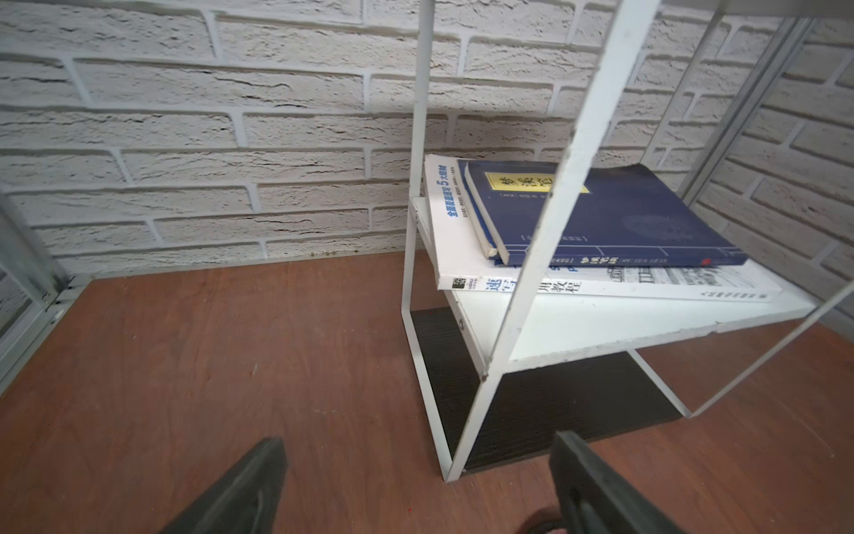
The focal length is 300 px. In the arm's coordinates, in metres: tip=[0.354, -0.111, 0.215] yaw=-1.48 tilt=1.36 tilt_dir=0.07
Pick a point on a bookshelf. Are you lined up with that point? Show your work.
Bookshelf: pixel (600, 320)
Going straight down, the gripper lands: below the image
Error right in the image ~ 0.123 m
Error up in the image ~ 0.092 m
Image right, in the arm's axes = (cos(yaw), sin(yaw)) = (cos(-1.48), sin(-1.48)) = (0.091, -0.996)
Image up, in the arm's axes = (-sin(yaw), cos(yaw)) = (0.996, 0.091)
Move = error right * image right + error up * image up = 0.123 * (0.091, -0.996) + 0.092 * (0.996, 0.091) = (0.103, -0.114) m
Target = tip + move = (0.354, -0.111) + (0.103, -0.114) = (0.457, -0.225) m
Distance to move = sqrt(0.103**2 + (-0.114)**2) = 0.154 m
Lined up (within 0.02 m)? 0.154 >= 0.02, so no
